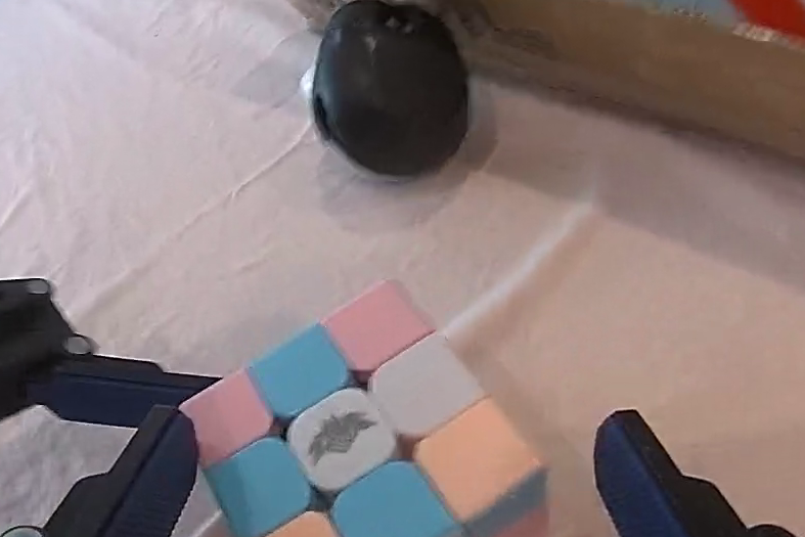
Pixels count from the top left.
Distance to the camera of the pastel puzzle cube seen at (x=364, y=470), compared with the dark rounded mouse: closer.
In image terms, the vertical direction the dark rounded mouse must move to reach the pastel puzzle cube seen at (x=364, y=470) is down.
